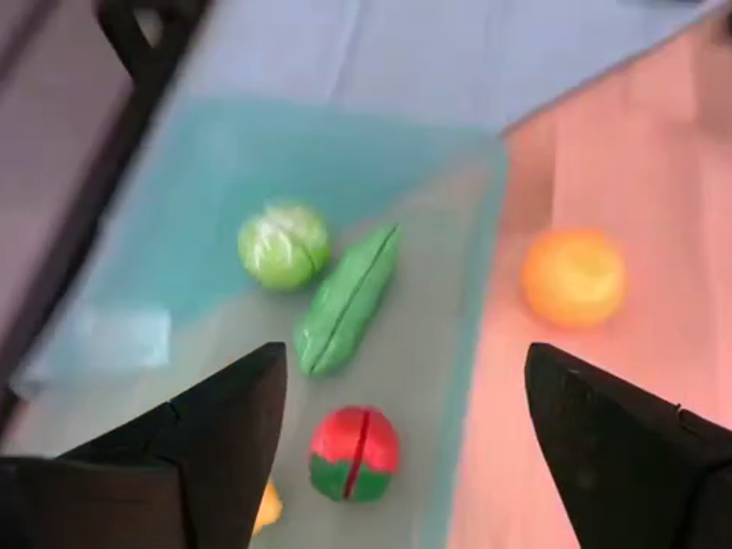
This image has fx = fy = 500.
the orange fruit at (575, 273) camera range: 0.252 m
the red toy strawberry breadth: 0.040 m
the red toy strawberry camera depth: 0.225 m
